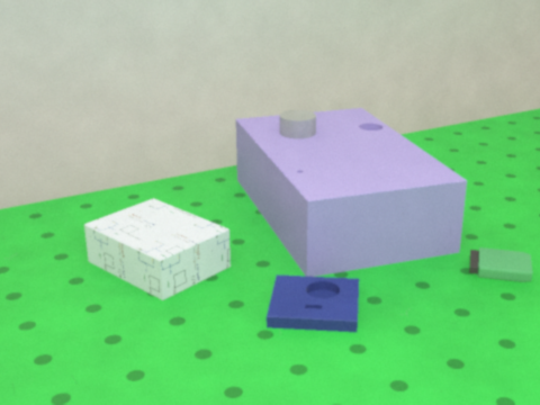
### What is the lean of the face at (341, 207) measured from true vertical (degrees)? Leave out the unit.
0

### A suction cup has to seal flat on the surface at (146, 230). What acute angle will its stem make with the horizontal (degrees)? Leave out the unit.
90

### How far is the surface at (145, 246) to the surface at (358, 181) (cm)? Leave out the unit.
16.8

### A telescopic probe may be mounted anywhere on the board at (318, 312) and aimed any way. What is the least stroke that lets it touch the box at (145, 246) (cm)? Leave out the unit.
4.6

